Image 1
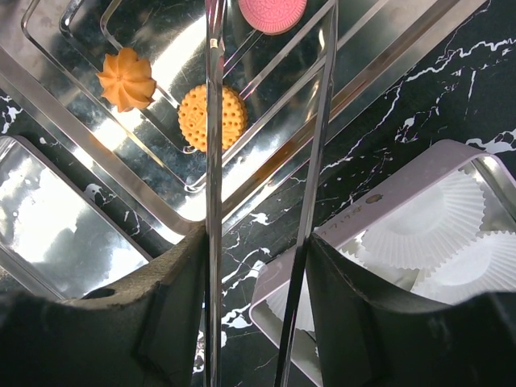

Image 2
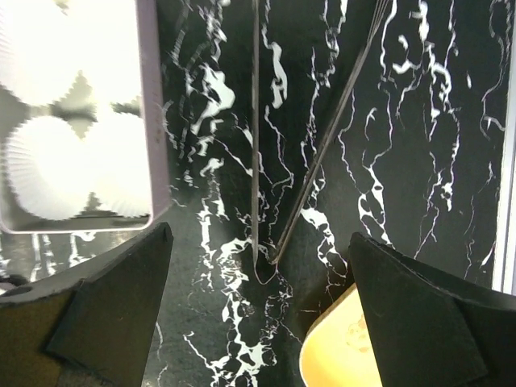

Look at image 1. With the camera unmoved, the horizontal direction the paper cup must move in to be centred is left.
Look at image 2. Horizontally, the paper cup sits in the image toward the left.
